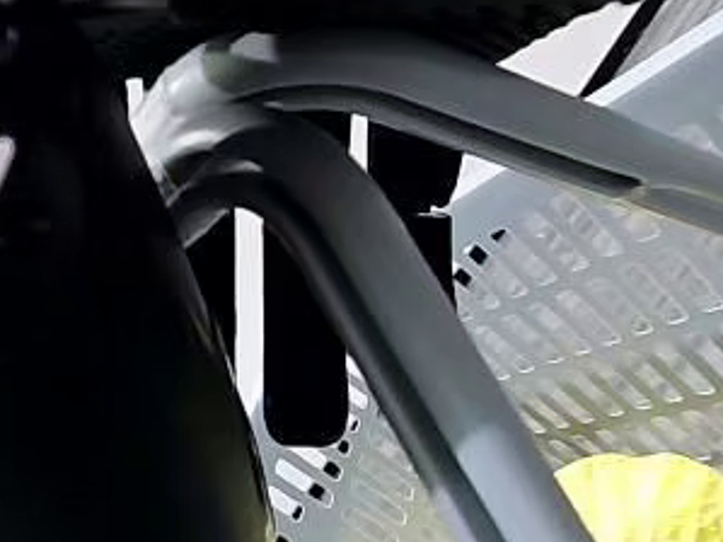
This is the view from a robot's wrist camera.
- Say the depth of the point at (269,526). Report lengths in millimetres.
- 93 millimetres
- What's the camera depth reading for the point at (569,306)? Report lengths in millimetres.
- 335 millimetres
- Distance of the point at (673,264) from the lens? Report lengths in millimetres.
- 308 millimetres
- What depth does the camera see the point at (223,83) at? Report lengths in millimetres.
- 74 millimetres
